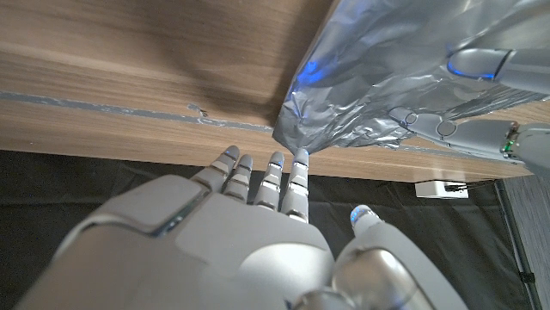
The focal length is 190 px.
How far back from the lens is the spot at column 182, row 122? about 24.6 cm
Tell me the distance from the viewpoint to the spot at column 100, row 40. about 12.9 cm
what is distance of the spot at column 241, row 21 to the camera about 11.4 cm
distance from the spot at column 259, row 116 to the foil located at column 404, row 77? about 14.5 cm
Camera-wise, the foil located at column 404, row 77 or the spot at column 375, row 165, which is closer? the foil located at column 404, row 77
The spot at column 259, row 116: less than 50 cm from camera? yes
